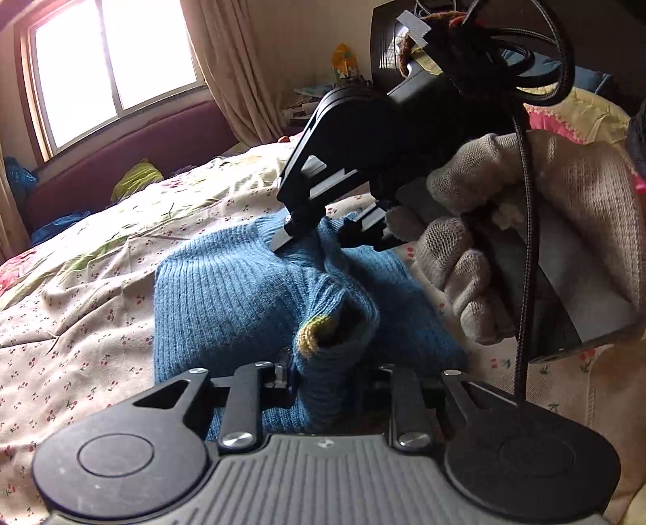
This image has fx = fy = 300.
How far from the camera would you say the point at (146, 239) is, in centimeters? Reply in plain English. The point at (146, 239) sits 44.3 cm from the camera.
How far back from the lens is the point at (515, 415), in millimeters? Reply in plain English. The camera sees the point at (515, 415) at a depth of 61 mm.
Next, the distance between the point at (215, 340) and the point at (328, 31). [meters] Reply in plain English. From the point at (215, 340) to the point at (328, 31) it is 1.985 m.
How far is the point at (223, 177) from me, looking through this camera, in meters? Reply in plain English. The estimated depth of the point at (223, 177) from the camera is 0.702 m.
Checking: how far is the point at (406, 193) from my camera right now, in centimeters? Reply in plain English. The estimated depth of the point at (406, 193) from the camera is 14.3 cm.
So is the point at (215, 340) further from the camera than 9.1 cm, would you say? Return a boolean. True
